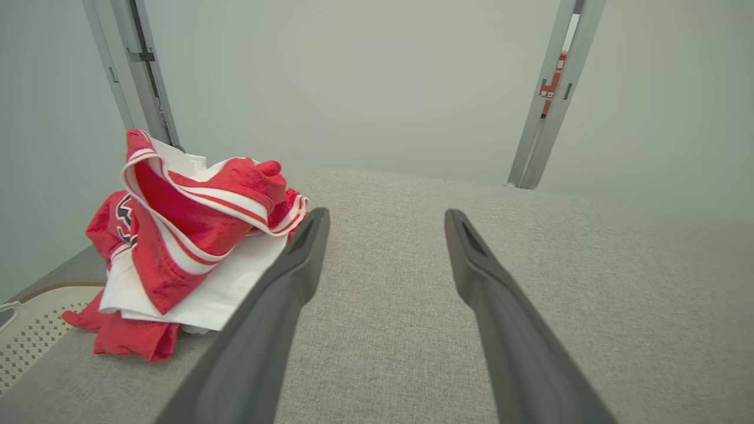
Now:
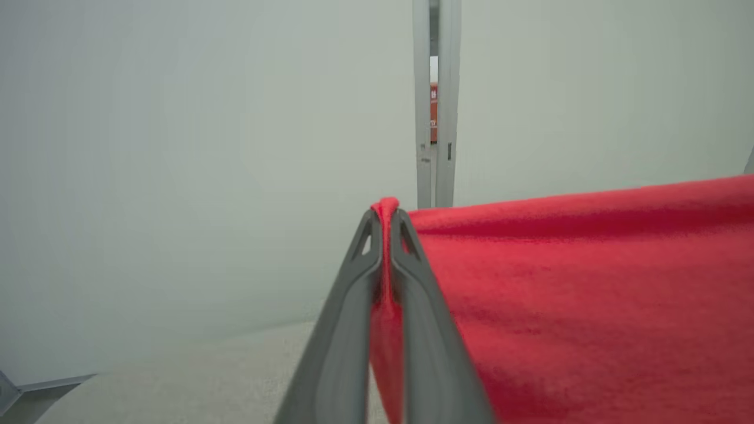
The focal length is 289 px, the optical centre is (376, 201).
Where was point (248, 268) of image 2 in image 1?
[363, 155]
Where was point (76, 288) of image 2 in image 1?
[244, 140]
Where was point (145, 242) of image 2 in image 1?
[299, 115]
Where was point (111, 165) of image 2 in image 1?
[293, 49]
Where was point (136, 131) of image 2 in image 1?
[318, 25]
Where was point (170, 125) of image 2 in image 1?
[342, 25]
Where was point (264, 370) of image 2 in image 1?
[394, 182]
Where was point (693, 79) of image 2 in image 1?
out of view
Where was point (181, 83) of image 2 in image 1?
out of view
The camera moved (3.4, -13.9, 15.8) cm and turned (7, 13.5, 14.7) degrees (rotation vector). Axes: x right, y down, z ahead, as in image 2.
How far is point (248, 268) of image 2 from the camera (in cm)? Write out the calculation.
Match in image 1: (363, 155)
Lens distortion: small
Without the rotation = (363, 155) rotated by (-7, -13.5, -14.7) degrees = (287, 203)
Disparity in y = 203 - 268 = -65 px
Pixels from centre = 203 - 201 = 2 px
Depth = (focal length · move down - pixels from centre · move ahead) / disparity = (289 · (-13.9) - 2 · 15.8) / (-65) = (-4017.1 - 31.6) / (-65) = -4048.7 / (-65) = 62.3 cm
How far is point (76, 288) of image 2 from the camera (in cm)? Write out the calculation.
Match in image 1: (244, 140)
Lens distortion: too large to triangulate
Depth ≈ 56.7 cm
